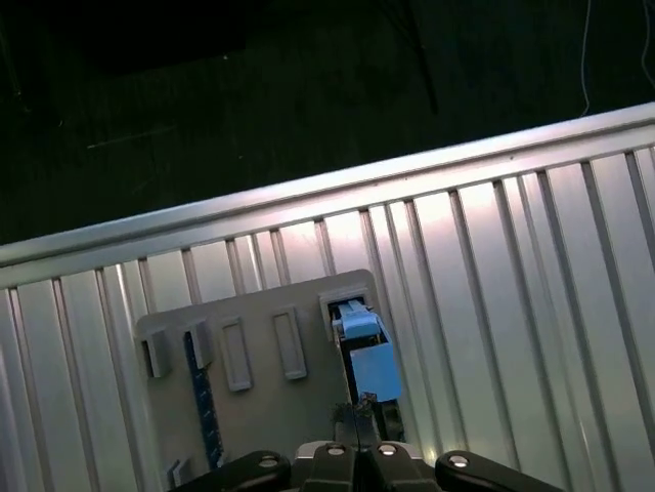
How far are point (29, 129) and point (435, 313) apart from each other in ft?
4.423

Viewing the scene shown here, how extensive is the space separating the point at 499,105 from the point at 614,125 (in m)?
0.937

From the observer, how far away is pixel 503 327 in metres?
0.348

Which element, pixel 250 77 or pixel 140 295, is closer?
pixel 140 295

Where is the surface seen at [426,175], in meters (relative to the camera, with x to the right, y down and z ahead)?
(0.087, -0.066, 0.354)

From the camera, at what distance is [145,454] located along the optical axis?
346 millimetres

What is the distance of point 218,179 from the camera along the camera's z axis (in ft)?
3.866

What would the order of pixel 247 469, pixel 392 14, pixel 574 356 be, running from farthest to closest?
pixel 392 14, pixel 574 356, pixel 247 469

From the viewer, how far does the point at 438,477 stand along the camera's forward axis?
4.43 inches

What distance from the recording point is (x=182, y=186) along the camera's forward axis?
117.9cm

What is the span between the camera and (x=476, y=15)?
3.953 feet

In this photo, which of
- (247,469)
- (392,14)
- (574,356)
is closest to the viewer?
(247,469)

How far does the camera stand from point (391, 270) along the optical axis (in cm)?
35.1

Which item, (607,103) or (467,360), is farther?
(607,103)

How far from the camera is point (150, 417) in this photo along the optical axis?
344mm

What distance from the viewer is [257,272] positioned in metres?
0.352

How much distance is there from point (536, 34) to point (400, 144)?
0.540 metres

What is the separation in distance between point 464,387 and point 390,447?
0.252 meters

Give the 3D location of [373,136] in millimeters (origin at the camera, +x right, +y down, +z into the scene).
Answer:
(136, -333, 1179)

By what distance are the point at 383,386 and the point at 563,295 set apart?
23.8 centimetres

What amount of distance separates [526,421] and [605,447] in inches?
2.75

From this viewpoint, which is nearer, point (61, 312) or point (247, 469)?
point (247, 469)

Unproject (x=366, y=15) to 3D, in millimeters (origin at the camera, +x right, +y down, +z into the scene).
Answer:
(121, -698, 1192)
